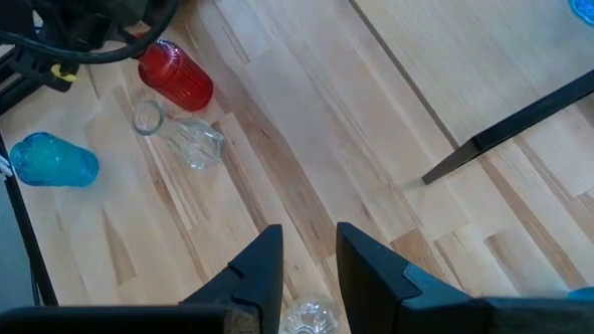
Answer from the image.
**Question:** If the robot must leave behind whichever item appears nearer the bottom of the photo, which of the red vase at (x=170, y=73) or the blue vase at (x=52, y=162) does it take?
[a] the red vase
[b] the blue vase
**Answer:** a

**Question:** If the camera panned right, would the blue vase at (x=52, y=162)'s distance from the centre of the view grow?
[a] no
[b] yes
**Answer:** b

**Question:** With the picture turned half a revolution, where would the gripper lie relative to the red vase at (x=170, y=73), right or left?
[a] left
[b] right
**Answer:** a

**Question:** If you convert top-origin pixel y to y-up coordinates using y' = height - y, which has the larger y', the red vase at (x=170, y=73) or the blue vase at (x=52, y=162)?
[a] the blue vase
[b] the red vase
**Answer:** b

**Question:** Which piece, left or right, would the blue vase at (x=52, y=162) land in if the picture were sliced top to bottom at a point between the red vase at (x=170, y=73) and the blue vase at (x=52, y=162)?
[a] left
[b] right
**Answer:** a

